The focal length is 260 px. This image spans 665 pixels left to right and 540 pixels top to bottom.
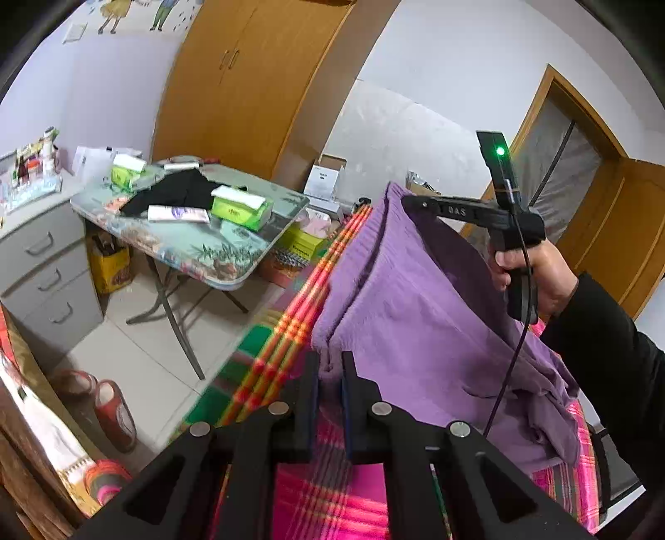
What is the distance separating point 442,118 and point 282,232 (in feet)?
3.91

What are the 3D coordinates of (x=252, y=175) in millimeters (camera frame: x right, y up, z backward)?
(-301, 446, -888)

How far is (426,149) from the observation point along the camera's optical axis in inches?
47.66

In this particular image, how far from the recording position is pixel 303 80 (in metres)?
0.72

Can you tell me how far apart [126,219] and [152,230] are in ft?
0.29

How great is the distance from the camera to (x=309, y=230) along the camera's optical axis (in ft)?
4.05

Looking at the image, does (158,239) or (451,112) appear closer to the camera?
(158,239)

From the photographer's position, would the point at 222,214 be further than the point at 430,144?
No

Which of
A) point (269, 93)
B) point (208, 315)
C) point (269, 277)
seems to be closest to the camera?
point (269, 93)

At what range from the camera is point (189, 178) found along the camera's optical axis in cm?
59.2

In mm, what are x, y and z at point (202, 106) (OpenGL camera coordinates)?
(-588, 844, -837)

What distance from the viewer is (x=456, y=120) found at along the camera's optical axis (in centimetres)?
106.3

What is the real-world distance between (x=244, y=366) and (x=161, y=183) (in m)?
0.62

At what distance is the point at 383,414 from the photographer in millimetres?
76

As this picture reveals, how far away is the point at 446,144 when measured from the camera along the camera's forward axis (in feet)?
3.80

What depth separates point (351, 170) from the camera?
140.1cm

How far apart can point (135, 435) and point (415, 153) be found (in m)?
1.81
